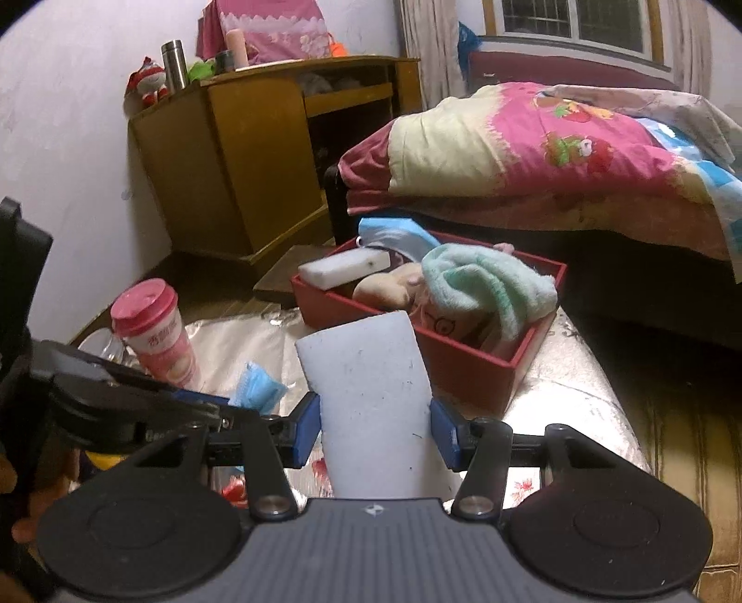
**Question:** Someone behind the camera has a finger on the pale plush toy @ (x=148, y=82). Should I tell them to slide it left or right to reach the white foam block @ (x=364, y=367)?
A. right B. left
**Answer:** A.

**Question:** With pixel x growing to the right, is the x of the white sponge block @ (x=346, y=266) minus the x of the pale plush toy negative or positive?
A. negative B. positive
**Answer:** B.

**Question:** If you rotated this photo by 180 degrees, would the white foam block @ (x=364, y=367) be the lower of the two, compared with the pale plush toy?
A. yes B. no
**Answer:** B.

